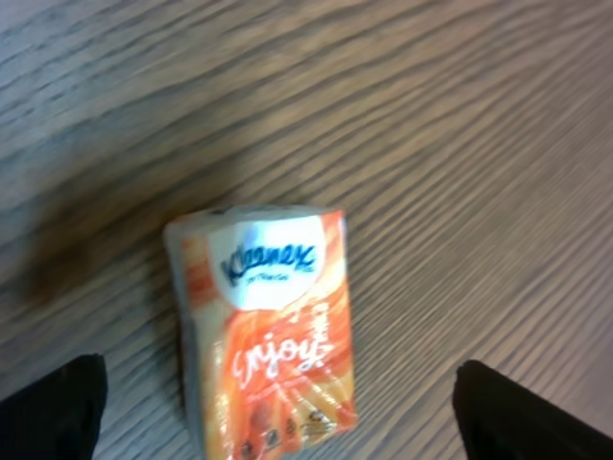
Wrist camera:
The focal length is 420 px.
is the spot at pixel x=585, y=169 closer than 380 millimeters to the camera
Yep
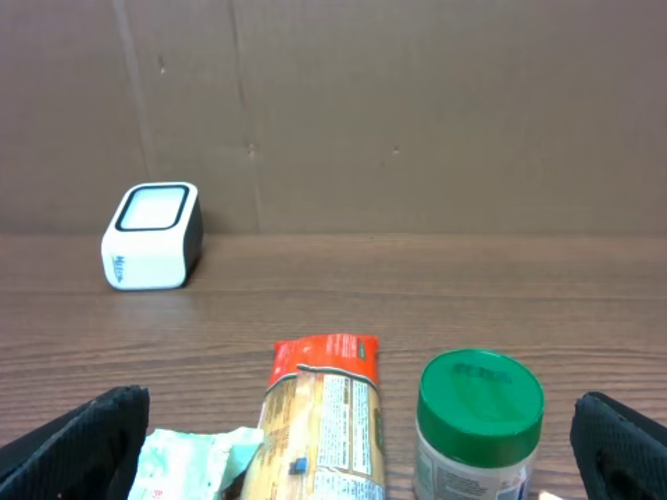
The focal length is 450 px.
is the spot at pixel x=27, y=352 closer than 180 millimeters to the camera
Nope
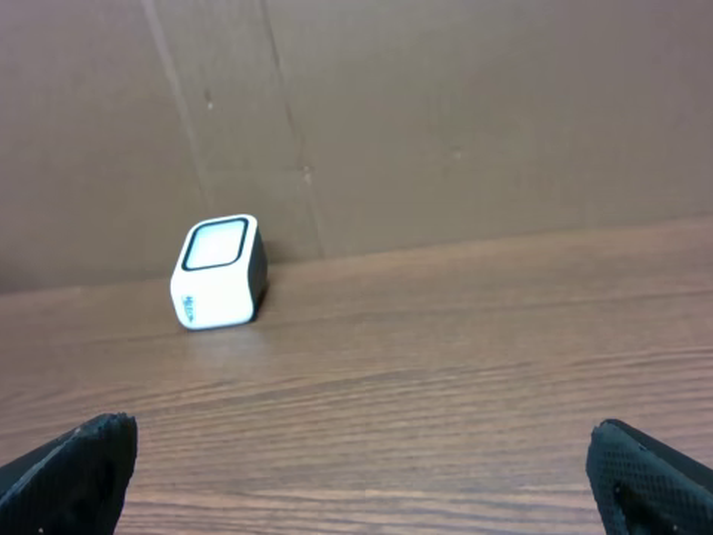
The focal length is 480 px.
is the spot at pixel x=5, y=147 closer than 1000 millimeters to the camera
Yep
